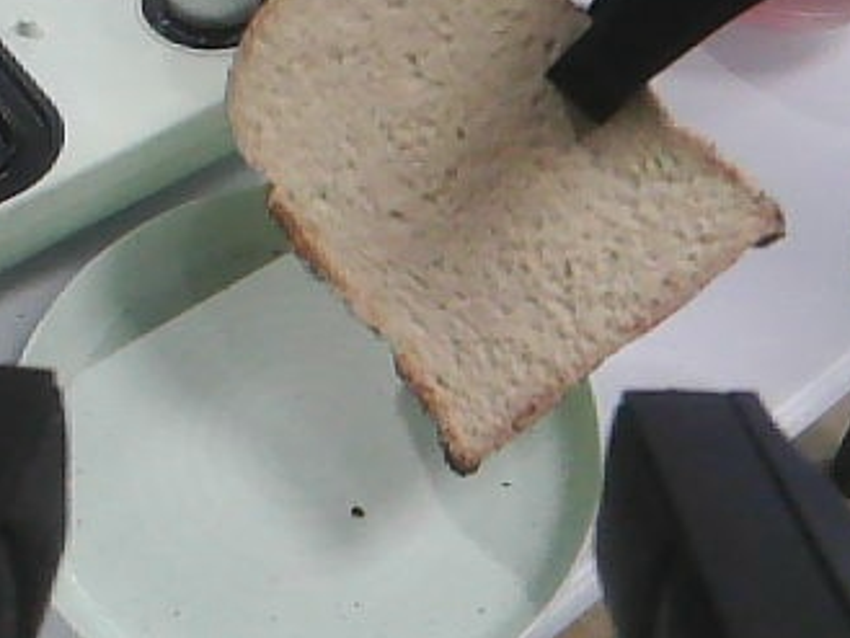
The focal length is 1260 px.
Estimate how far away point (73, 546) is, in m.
0.379
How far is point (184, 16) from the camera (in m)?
0.441
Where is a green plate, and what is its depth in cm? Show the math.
Position in the image: (280, 554)
Opposite edges: (35, 337), (522, 630)
Size in pixels = sqrt((522 - 35)**2 + (630 - 337)**2) = 568 px
Real size ~ 17.5 cm
Distance = focal length * real size / size in pixels = 1260 * 17.5 / 568 = 38.8 cm
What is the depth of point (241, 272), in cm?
44.5
